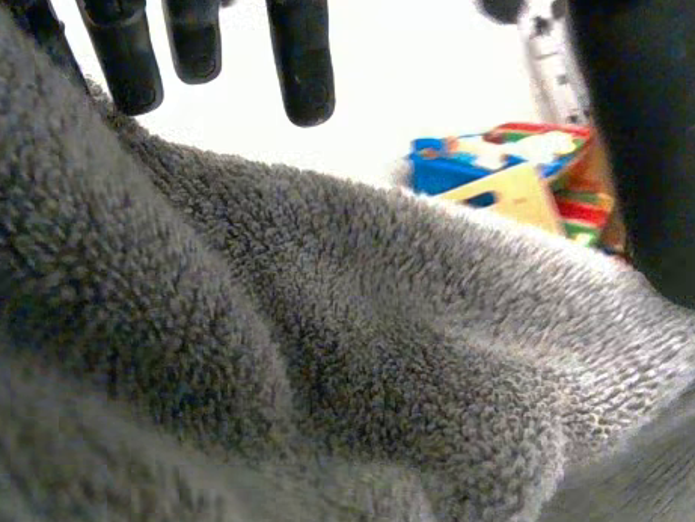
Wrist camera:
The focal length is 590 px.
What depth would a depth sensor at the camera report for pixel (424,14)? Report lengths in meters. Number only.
1.39
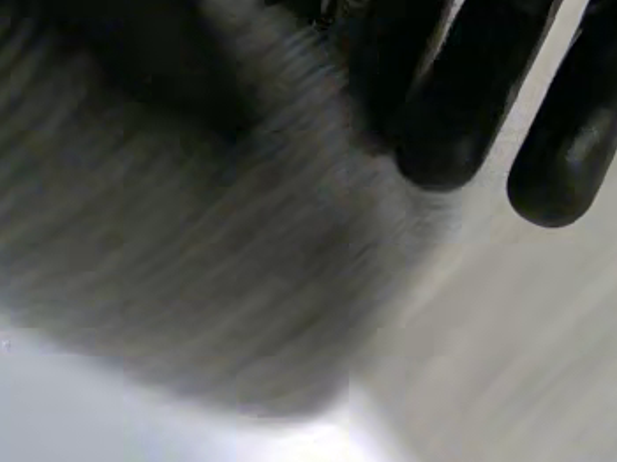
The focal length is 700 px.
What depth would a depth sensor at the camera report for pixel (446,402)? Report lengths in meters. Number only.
0.63
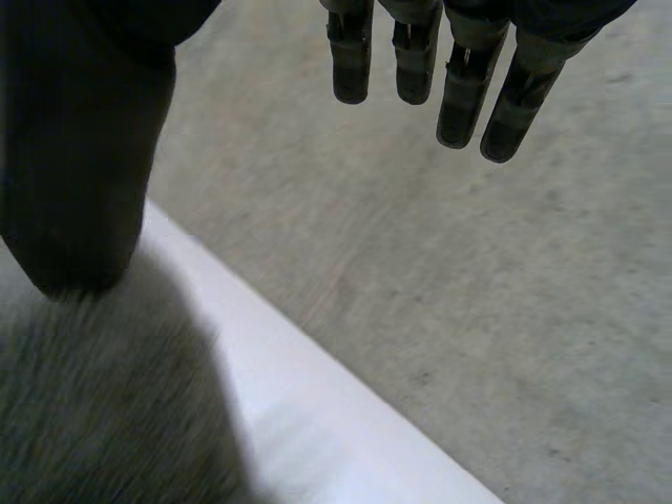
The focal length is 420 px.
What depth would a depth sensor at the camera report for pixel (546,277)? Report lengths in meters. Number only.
0.57
